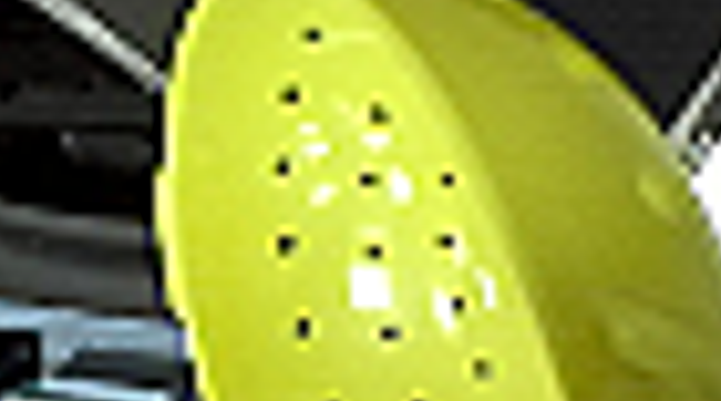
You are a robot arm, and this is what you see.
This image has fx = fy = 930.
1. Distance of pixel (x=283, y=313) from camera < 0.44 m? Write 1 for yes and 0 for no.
1
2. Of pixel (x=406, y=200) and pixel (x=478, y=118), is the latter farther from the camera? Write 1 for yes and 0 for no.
0
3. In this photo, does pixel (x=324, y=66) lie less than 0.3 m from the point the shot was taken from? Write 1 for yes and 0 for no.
1
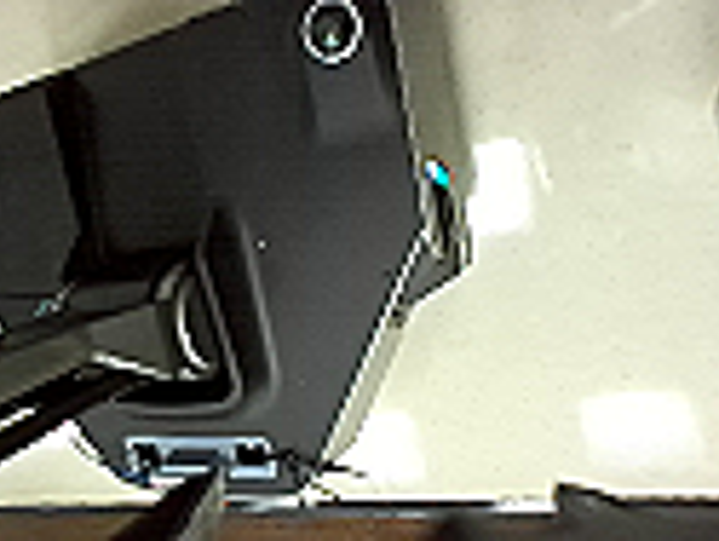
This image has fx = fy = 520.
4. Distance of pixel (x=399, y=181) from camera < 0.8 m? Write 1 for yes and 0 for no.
1
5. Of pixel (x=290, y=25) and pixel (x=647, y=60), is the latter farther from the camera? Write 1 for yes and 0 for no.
1
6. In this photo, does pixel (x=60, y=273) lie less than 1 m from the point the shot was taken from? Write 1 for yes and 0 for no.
1
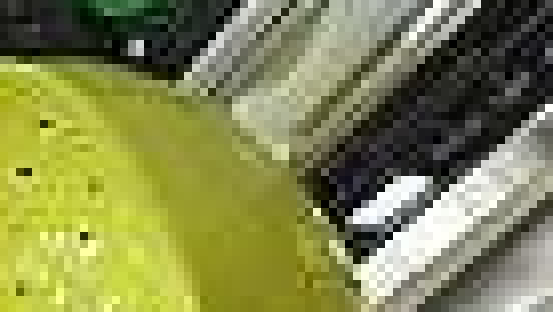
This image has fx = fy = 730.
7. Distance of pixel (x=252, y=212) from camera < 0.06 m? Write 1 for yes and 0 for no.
0
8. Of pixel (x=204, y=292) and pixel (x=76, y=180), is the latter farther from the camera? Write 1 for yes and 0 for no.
1
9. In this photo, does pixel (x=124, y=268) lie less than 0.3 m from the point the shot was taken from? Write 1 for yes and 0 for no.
1
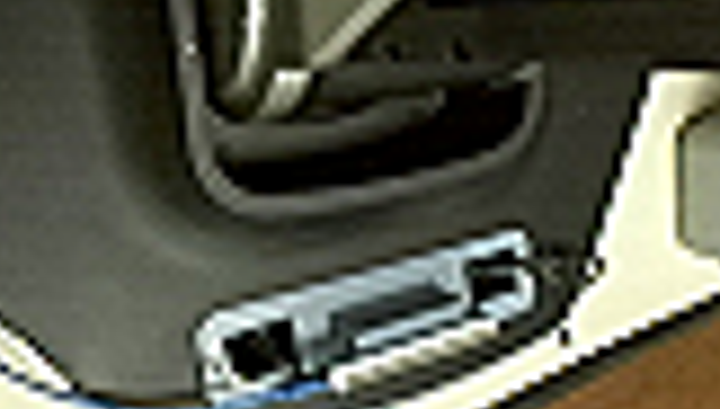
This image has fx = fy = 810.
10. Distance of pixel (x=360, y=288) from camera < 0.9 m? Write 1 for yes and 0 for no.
1
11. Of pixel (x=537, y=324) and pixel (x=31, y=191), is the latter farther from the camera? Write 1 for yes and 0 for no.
0
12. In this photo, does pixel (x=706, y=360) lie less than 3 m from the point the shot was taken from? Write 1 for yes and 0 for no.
1
